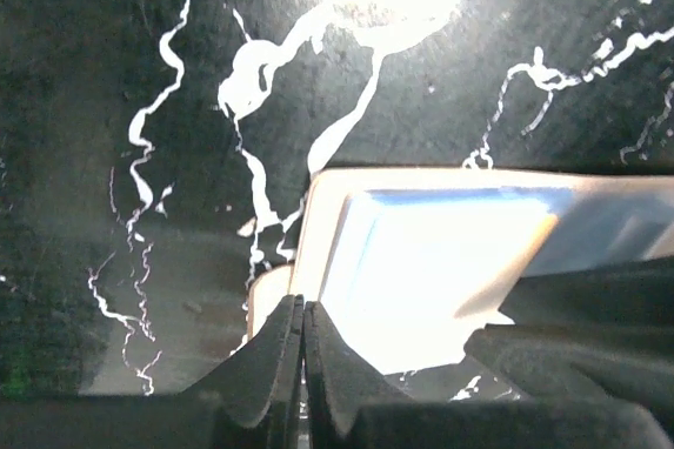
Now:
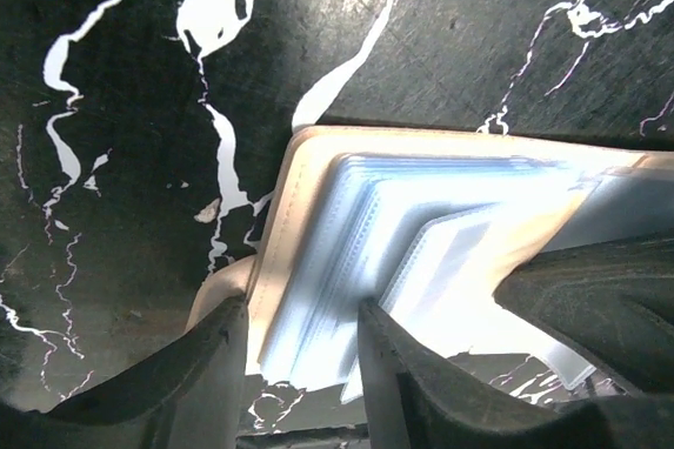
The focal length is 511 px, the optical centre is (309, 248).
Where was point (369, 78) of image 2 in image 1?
[367, 128]
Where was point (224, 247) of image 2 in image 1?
[261, 255]
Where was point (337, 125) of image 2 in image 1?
[346, 166]
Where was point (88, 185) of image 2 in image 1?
[158, 209]
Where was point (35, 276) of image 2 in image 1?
[120, 275]
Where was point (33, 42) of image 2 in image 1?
[121, 115]
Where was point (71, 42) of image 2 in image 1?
[146, 114]
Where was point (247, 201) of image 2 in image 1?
[277, 220]
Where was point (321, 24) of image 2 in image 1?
[324, 93]
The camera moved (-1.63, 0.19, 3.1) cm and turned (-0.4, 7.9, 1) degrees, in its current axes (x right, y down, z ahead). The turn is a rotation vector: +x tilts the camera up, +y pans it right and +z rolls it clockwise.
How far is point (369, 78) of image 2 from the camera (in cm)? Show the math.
In image 1: (367, 128)
Lens distortion: small
Without the rotation = (367, 128) rotated by (0.4, -7.9, -1) degrees = (294, 125)
Disparity in x = 294 - 369 = -75 px
Pixels from centre = 294 - 309 = -15 px
Depth = (focal length * move right - pixels from centre * move ahead) / disparity = (511 * (-1.63) - (-15) * 3.1) / (-75) = (-832.93 - (-46.5)) / (-75) = -786.43 / (-75) = 10.5 cm
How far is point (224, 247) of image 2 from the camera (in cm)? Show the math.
In image 1: (261, 255)
Lens distortion: small
Without the rotation = (261, 255) rotated by (0.4, -7.9, -1) degrees = (189, 253)
Disparity in x = 189 - 224 = -35 px
Pixels from centre = 189 - 309 = -120 px
Depth = (focal length * move right - pixels from centre * move ahead) / disparity = (511 * (-1.63) - (-120) * 3.1) / (-35) = (-832.93 - (-372)) / (-35) = -460.93 / (-35) = 13.2 cm
